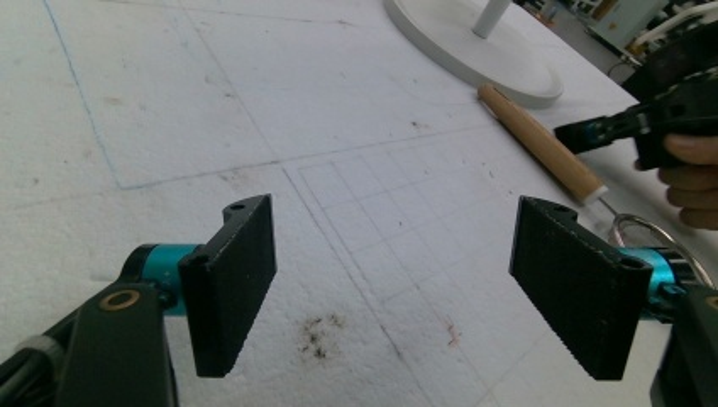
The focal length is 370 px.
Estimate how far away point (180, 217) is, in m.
0.133
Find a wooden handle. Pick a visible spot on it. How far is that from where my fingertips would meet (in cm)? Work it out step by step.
Where the fingertips would meet: pixel (390, 227), depth ≈ 11.4 cm
Wooden handle: pixel (579, 180), depth ≈ 25.2 cm
Ahead = object depth − fingertip depth = 25.2 − 11.4 = 13.8 cm
Right of the fingertips ≈ 14.2 cm
Down from the fingertips ≈ -2.3 cm
Total distance = √(ahead² + right² + down²) = √(13.8² + 14.2² + (-2.3)²) = 19.9 cm
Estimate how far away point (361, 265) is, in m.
0.152
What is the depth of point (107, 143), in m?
0.140
